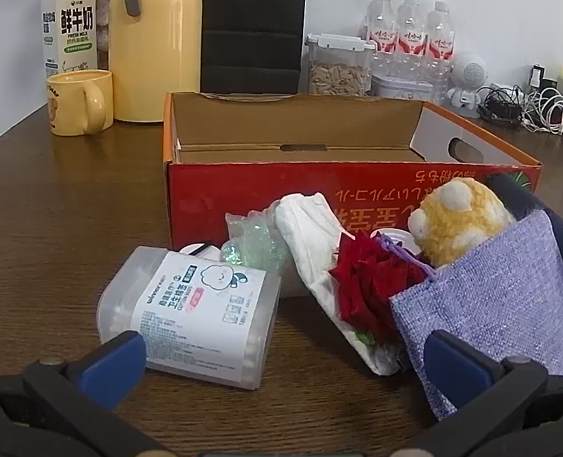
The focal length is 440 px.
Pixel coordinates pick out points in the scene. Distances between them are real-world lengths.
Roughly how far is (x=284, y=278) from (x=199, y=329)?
0.072 m

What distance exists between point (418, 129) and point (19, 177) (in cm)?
49.1

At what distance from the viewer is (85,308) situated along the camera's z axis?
0.253m

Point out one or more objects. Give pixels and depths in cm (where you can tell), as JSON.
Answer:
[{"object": "black paper bag", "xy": [251, 6], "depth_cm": 66.0}, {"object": "white cloth bag", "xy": [312, 234], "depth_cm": 23.4}, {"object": "open red cardboard box", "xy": [347, 193], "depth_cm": 31.1}, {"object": "yellow thermos", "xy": [154, 29], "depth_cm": 53.2}, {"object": "yellow mug", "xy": [81, 102], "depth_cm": 51.1}, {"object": "clear cotton swab box", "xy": [195, 310]}]

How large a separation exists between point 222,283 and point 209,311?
22 mm

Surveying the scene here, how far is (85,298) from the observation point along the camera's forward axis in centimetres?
26.1

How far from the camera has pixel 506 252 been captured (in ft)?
0.687

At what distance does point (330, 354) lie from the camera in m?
0.238

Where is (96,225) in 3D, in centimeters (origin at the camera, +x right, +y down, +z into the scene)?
(-15.3, -0.2, 34.0)

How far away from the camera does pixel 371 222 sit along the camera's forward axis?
0.331 meters

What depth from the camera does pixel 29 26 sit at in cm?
71.1

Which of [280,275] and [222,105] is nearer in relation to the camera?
[280,275]

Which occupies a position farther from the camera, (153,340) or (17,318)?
(17,318)

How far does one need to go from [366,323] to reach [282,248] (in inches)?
2.50

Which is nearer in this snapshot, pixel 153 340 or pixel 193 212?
pixel 153 340

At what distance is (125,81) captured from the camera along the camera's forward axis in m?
0.565

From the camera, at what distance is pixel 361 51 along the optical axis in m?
0.686

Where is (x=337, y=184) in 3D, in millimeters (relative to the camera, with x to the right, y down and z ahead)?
(40, -31, 305)
